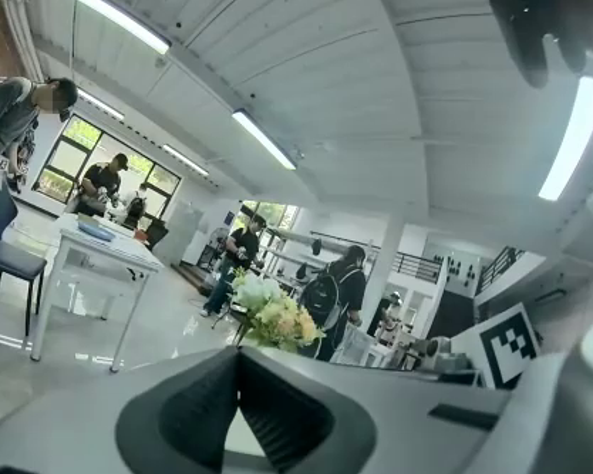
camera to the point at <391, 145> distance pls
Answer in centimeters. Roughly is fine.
244
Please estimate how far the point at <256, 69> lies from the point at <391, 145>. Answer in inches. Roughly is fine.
68
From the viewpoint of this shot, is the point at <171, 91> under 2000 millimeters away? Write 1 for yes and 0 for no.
0
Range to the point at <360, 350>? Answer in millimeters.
1842
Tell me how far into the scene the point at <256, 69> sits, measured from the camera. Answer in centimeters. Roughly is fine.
192
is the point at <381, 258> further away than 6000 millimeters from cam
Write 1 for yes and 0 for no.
0
